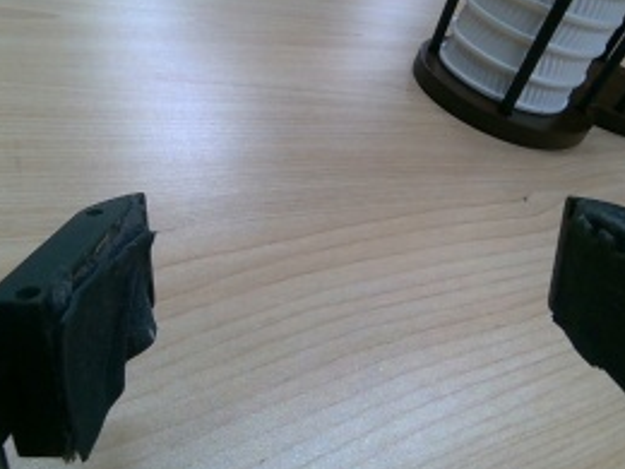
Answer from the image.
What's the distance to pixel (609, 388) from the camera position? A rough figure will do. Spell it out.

seventeen centimetres

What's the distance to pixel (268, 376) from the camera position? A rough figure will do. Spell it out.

fourteen centimetres

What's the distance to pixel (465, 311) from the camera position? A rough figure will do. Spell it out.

eighteen centimetres

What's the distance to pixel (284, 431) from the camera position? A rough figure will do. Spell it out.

thirteen centimetres

